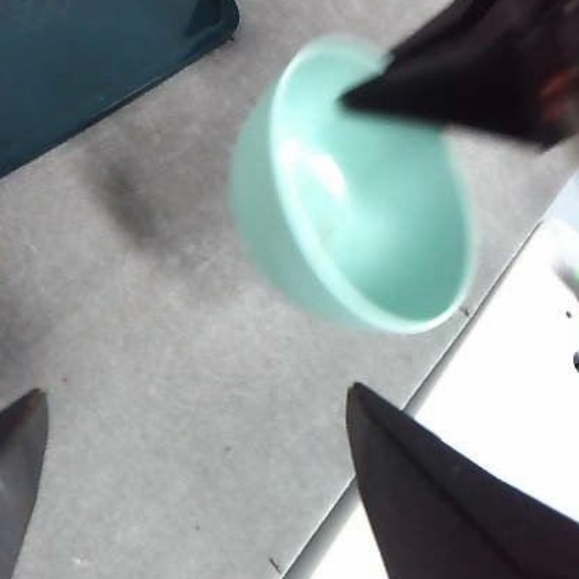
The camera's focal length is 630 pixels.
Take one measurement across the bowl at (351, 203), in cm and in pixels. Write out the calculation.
True span ≈ 12.0 cm
Opposite edges: (266, 93), (444, 319)
Span in the image = √((444 - 266)² + (319 - 93)²) = 288 px
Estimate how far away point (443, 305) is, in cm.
27.4
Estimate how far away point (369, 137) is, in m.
0.319
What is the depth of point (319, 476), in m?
0.349
